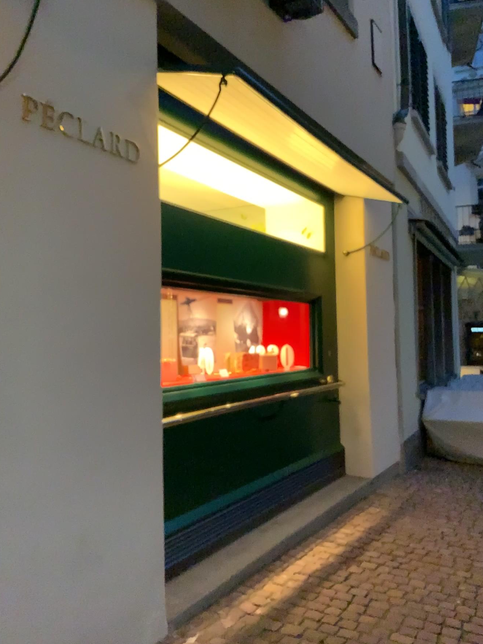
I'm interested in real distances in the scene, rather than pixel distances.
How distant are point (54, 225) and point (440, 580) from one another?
301 cm

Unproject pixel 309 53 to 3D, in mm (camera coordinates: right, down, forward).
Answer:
(533, -2119, 4555)

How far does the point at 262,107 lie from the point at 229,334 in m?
2.09

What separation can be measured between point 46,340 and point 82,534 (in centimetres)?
81

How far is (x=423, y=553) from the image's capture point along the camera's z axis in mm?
3968

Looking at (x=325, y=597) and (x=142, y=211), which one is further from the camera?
(x=325, y=597)

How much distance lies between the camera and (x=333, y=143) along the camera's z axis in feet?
12.7

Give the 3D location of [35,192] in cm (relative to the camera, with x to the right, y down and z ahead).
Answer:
(-79, -50, 224)

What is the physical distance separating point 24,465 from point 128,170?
1384mm

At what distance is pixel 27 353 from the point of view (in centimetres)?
220

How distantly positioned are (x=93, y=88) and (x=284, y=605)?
2754mm

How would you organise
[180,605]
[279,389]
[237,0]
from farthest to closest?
1. [279,389]
2. [237,0]
3. [180,605]

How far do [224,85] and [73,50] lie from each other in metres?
0.88

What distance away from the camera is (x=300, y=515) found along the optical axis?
14.7ft

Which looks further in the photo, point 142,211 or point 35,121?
point 142,211

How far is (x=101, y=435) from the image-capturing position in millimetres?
2529

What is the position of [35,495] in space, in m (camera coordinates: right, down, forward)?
(-0.77, 0.65, 2.21)

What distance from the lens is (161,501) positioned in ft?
9.72

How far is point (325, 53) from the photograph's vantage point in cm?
480

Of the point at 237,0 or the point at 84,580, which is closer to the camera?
the point at 84,580

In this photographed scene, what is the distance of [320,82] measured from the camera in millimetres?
4698

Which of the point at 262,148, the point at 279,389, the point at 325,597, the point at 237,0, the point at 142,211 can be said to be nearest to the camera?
the point at 142,211

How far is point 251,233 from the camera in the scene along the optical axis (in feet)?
14.4
